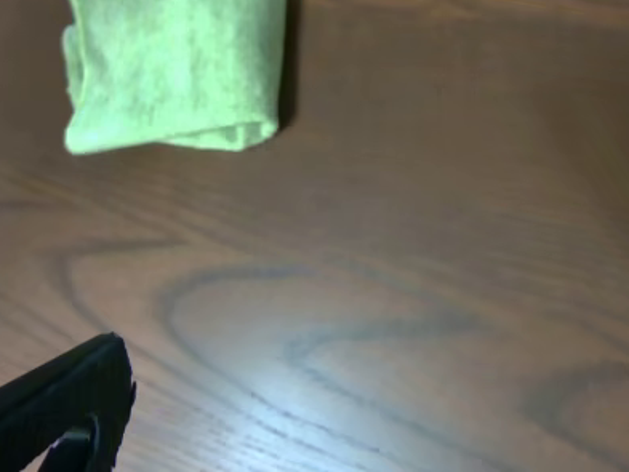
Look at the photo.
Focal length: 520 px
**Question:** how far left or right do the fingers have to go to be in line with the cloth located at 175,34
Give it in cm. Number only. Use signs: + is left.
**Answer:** +12.9

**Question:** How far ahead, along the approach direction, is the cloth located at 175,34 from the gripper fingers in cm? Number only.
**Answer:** 26.7

